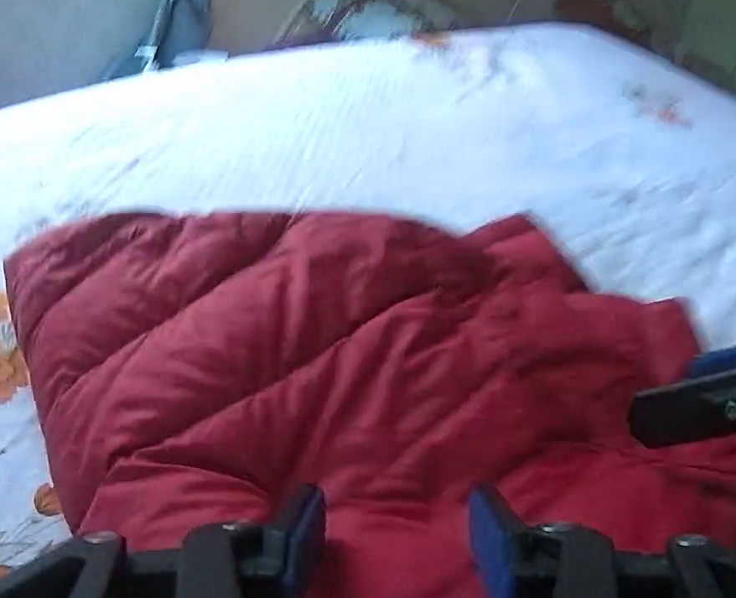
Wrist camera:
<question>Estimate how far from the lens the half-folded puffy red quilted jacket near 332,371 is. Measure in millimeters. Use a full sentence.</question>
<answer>The half-folded puffy red quilted jacket near 332,371 is at a depth of 207 mm.</answer>
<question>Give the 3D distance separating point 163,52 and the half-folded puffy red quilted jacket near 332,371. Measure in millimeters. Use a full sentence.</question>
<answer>Measured point to point, point 163,52 and the half-folded puffy red quilted jacket near 332,371 are 1259 mm apart.</answer>
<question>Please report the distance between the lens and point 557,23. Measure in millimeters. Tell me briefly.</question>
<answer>Point 557,23 is at a depth of 1851 mm.</answer>
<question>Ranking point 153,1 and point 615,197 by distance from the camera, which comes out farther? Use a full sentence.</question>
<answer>Out of point 153,1 and point 615,197, the one further from the camera is point 153,1.</answer>
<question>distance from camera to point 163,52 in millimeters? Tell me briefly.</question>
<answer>Measured from the camera, point 163,52 is 1244 mm away.</answer>
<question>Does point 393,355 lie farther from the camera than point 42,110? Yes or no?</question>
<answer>No</answer>
